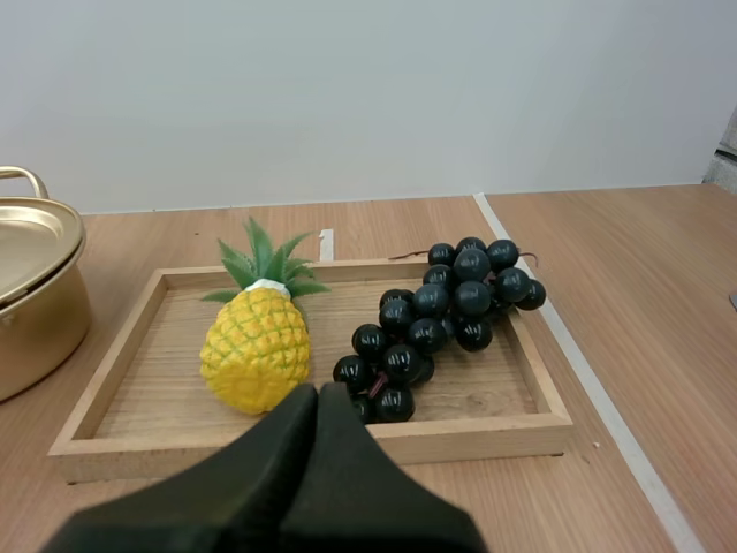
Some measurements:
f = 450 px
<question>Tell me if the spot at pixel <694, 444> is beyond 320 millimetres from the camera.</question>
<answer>No.</answer>
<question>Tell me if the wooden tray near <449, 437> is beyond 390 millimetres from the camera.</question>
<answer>No.</answer>
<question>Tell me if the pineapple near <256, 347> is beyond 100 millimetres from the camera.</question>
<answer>Yes.</answer>
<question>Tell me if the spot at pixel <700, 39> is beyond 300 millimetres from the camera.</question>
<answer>Yes.</answer>
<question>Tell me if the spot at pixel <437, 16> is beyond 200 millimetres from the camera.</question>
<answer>Yes.</answer>
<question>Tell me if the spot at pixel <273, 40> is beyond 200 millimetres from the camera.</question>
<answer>Yes.</answer>
